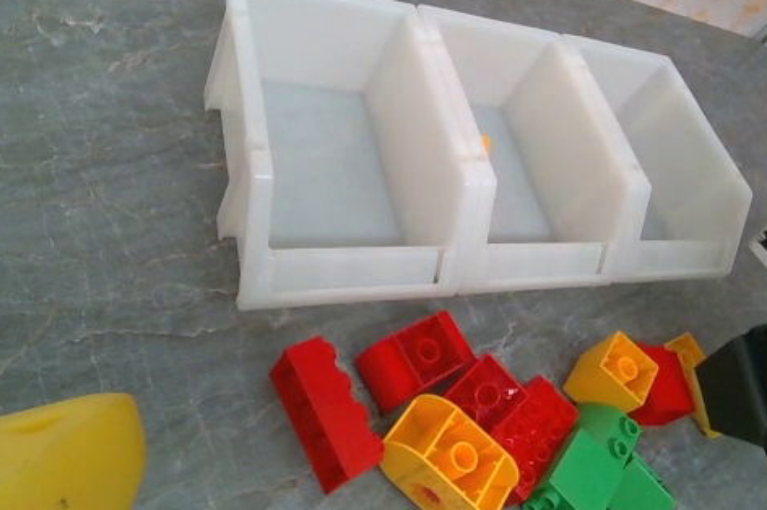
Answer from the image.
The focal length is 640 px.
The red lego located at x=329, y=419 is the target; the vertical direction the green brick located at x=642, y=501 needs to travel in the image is up.
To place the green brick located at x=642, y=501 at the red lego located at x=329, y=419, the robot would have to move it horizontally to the left in the image.
